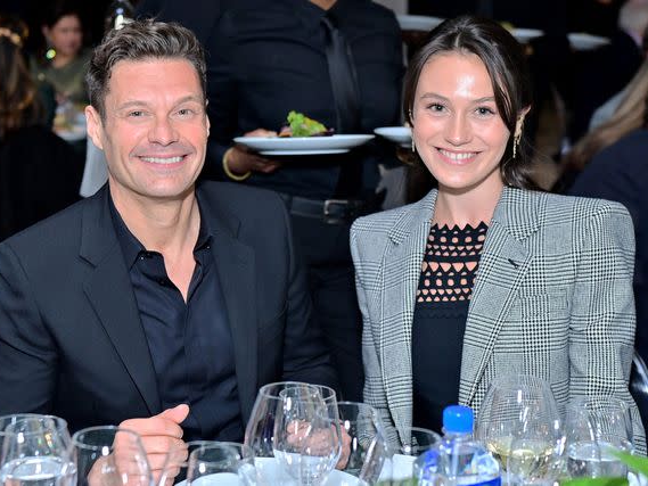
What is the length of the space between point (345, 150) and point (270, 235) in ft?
1.90

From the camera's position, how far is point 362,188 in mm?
3164

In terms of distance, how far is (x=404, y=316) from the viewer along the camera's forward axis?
229cm

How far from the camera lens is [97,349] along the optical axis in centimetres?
203

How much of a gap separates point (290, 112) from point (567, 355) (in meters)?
1.16

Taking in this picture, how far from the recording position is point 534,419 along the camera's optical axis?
1562mm

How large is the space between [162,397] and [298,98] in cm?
119

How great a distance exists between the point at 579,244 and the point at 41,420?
1244mm

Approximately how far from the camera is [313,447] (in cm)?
141

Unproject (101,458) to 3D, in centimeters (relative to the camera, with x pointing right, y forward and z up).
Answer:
(-27, 131, -26)

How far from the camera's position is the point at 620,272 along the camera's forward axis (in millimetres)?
2228

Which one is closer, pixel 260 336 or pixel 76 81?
pixel 260 336

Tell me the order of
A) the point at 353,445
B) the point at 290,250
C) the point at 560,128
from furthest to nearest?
the point at 560,128 > the point at 290,250 > the point at 353,445

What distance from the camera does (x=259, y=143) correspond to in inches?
108

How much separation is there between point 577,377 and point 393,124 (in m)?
1.29

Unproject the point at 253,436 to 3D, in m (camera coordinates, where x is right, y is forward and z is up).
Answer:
(-0.10, 1.45, -0.26)

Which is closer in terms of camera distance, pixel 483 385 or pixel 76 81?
pixel 483 385

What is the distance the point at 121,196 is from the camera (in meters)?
2.19

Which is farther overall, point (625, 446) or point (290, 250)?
point (290, 250)

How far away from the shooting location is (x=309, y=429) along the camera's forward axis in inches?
55.9

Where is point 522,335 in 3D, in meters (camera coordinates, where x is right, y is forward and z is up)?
(0.41, 2.22, -0.19)

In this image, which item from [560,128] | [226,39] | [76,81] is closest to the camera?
[226,39]

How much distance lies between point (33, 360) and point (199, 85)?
642mm
